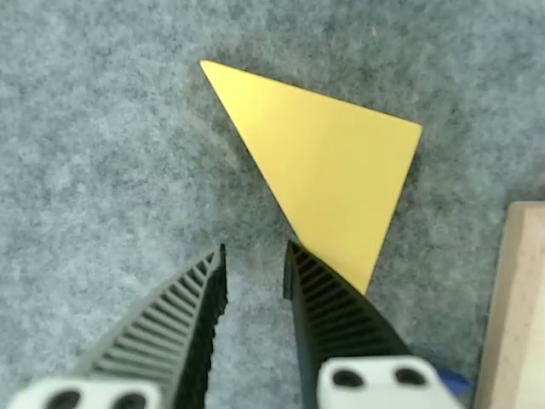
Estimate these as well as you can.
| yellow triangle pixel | (328, 170) |
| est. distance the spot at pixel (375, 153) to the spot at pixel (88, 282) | 0.10 m |
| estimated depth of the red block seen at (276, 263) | not visible |
